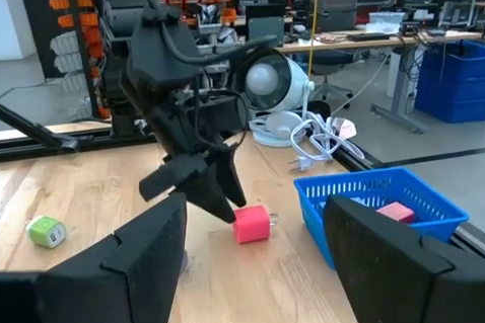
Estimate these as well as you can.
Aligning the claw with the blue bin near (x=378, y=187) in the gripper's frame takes 197 millimeters right and 147 millimeters down.
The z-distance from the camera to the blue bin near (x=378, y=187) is 434 millimeters.
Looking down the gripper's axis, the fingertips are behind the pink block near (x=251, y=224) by 235 millimeters.
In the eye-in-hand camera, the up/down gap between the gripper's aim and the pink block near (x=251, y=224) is 165 millimeters down.
